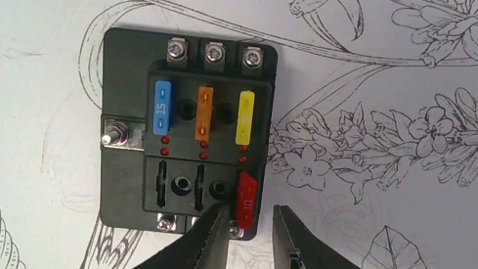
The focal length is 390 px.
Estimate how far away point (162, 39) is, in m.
0.153
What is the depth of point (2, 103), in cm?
16.4
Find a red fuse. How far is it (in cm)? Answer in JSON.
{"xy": [247, 184], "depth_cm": 14.8}
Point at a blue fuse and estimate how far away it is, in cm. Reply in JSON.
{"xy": [162, 86], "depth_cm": 13.5}
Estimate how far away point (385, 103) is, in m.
0.165
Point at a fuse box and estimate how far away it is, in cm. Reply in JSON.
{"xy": [187, 109], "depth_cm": 14.8}
